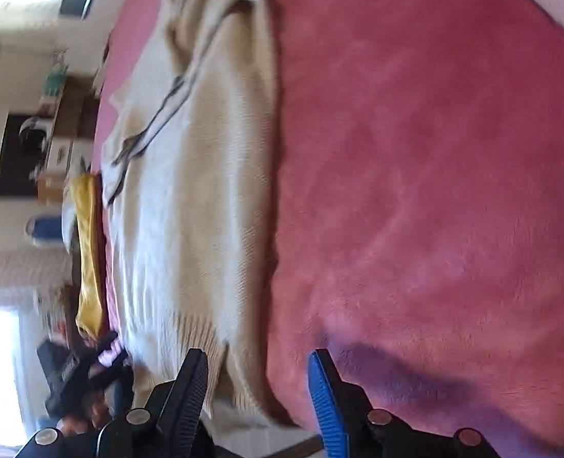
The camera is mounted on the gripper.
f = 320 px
How far is the spot at pixel column 44, row 153 from where the picture was taken? Roughly is fine.
=> Somewhere near 1.7 m.
From this vantage point, how far off is the spot at pixel column 416, row 305? Roughly is fine.
=> 0.1 m.
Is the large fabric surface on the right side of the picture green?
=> No, it is red.
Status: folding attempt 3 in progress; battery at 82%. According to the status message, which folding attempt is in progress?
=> Folding attempt 3 is in progress.
Please determine how far apart the spot near column 22, row 156 and the spot at pixel column 39, row 231 are. Roughly is fine.
=> About 0.9 m.
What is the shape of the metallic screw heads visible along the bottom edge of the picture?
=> Round
Report the depth value at the spot near column 22, row 156. Roughly is fine.
=> It's 1.8 m away.
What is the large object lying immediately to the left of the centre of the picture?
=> It is a beige knitted garment.
